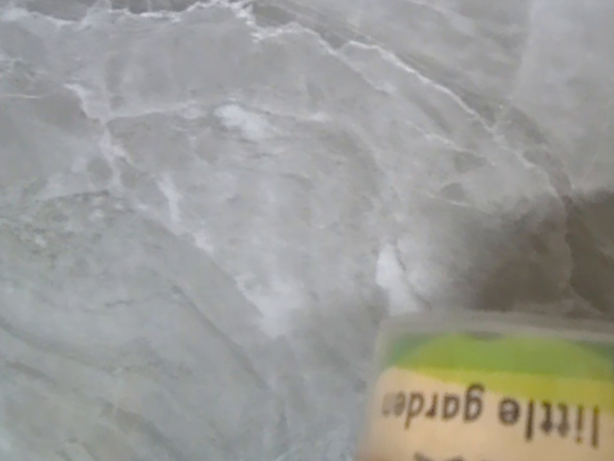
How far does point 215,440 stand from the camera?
0.154m

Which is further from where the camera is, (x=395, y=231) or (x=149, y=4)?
(x=149, y=4)

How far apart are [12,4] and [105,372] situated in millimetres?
96

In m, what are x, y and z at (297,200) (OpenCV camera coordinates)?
(0.000, -0.006, 0.151)

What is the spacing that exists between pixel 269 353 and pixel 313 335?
0.038 feet

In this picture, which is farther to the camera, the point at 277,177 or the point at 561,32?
the point at 277,177

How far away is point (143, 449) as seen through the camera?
163mm

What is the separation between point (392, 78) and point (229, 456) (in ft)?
0.297

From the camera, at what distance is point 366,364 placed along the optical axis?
0.138m

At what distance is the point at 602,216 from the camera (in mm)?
116

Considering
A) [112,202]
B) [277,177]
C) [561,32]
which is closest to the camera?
[561,32]

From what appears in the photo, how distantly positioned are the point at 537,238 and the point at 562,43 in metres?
0.041

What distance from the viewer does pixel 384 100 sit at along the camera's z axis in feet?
0.468

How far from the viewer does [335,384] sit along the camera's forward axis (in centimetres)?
14.2

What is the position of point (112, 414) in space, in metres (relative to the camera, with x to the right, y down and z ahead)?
(-0.043, 0.042, 0.168)

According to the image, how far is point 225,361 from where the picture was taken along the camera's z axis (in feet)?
0.510

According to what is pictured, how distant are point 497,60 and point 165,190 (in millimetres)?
87

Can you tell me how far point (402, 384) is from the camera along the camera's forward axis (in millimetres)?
82

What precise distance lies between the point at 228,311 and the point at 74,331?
42 mm

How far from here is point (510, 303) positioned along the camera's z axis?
0.124m

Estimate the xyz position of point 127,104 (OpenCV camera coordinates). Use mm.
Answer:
(-41, -29, 176)

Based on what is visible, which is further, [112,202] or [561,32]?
[112,202]

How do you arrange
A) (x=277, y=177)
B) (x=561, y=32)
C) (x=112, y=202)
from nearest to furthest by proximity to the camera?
(x=561, y=32) < (x=277, y=177) < (x=112, y=202)
